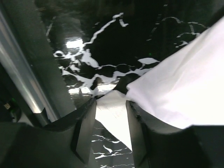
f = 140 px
whats the distance to the metal frame post at x=21, y=80 from the gripper fingers
(in millimeters)
94 millimetres
